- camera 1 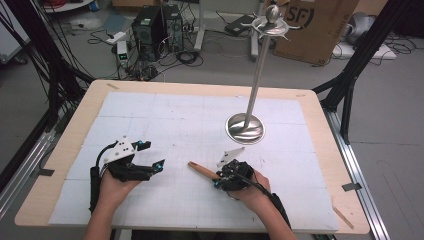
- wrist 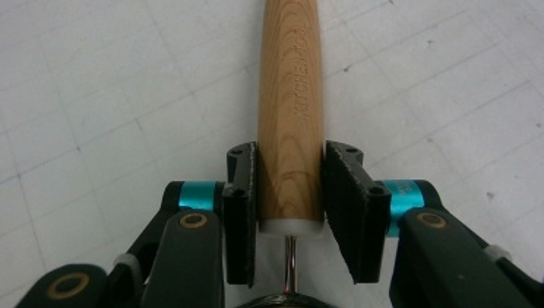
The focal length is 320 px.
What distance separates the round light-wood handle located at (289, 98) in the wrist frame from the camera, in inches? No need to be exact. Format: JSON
{"value_in": 4}
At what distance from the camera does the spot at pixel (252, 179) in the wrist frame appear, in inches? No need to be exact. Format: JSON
{"value_in": 3}
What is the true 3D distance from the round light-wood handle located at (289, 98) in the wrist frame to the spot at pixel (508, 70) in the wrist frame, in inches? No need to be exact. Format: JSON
{"value_in": 4}
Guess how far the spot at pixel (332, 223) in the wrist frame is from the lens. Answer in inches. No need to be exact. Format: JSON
{"value_in": 3}
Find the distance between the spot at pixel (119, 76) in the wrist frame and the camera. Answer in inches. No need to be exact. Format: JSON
{"value_in": 5}
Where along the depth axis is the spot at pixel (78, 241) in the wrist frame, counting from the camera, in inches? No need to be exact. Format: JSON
{"value_in": 4}
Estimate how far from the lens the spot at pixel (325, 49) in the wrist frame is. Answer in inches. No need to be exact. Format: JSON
{"value_in": 5}
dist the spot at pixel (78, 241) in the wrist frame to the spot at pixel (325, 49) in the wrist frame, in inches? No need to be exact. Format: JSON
{"value_in": 5}
